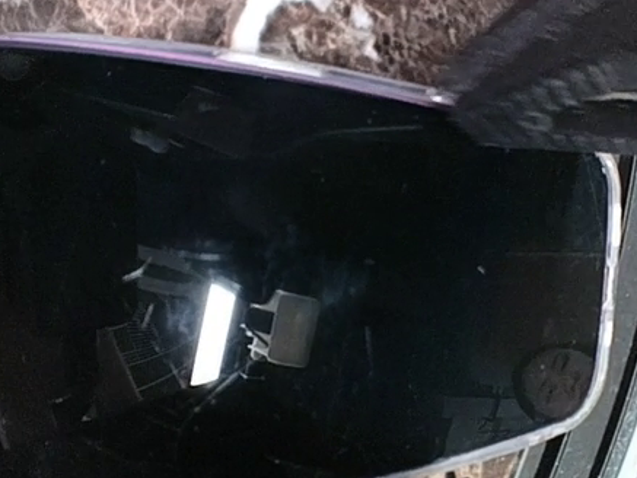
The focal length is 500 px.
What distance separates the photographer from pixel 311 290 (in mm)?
86

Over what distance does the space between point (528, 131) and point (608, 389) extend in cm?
10.2

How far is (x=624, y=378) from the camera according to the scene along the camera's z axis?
0.449ft

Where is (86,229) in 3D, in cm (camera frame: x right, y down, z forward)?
(-4.1, -0.2, 8.3)

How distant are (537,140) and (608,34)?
0.112 feet

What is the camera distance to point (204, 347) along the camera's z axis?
0.08 metres

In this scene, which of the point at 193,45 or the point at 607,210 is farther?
the point at 607,210

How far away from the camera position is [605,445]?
13.6 centimetres

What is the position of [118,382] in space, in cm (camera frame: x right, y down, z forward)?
(-3.6, 2.6, 8.3)

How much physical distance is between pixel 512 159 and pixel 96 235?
0.270 feet

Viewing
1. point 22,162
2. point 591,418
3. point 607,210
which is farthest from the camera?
point 591,418

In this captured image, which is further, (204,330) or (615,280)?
(615,280)

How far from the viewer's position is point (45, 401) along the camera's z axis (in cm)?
8.2

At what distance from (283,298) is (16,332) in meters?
0.05

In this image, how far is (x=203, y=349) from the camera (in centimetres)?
8.3

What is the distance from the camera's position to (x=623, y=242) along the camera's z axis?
0.13 metres

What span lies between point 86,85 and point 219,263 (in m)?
0.04

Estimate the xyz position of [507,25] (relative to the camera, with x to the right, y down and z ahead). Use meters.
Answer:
(0.028, -0.032, 0.066)

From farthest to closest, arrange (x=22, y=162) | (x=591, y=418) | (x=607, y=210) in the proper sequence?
(x=591, y=418)
(x=607, y=210)
(x=22, y=162)

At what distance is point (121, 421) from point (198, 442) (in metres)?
0.01

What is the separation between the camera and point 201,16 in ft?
0.27

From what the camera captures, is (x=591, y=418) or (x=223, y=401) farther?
(x=591, y=418)

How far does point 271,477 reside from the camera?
8.3 centimetres
